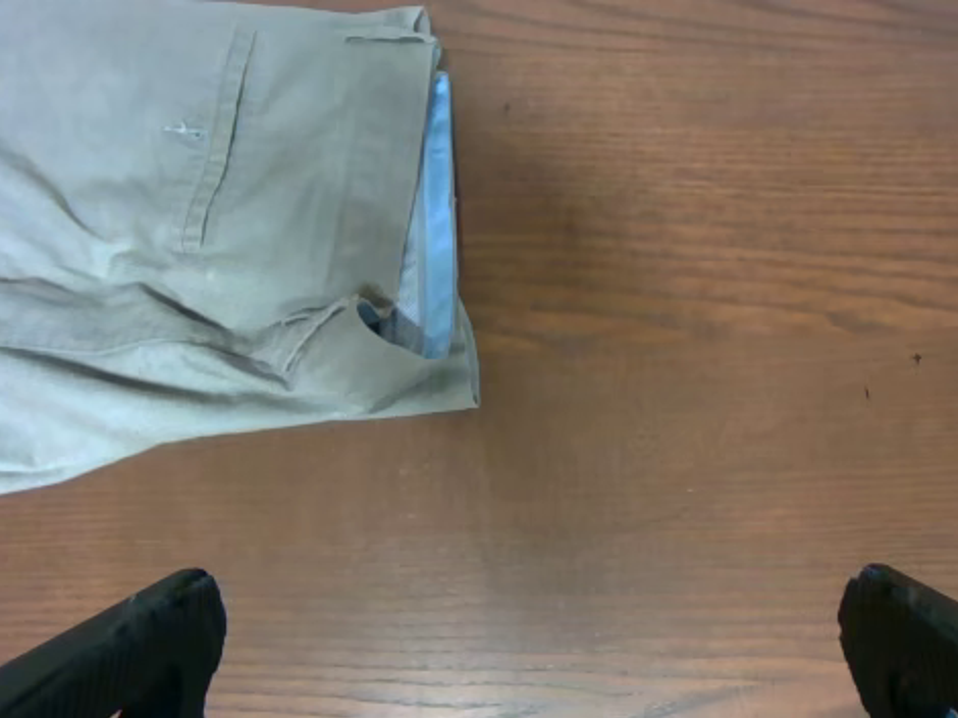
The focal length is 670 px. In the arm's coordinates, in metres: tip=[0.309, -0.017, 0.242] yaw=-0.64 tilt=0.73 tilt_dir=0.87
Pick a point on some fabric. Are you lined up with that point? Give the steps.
Fabric: pixel (147, 262)
Spot straight below the gripper: (501, 568)
Offset right in the picture ≈ -0.190 m
Offset up in the picture ≈ 0.151 m
Picture right, in the arm's axes = (cos(yaw), sin(yaw)) = (cos(-0.64), sin(-0.64)) = (0.802, -0.597)
Picture up, in the arm's axes = (-sin(yaw), cos(yaw)) = (0.597, 0.802)
Move = offset right × picture right + offset up × picture up = -0.190 × (0.802, -0.597) + 0.151 × (0.597, 0.802) = (-0.062, 0.235) m
New position = tip + move = (0.309, -0.017) + (-0.062, 0.235) = (0.247, 0.218) m
Distance to move = √((-0.062)² + 0.235²) = 0.243 m
Lined up (within 0.02 m)? 0.243 ≥ 0.02, so no
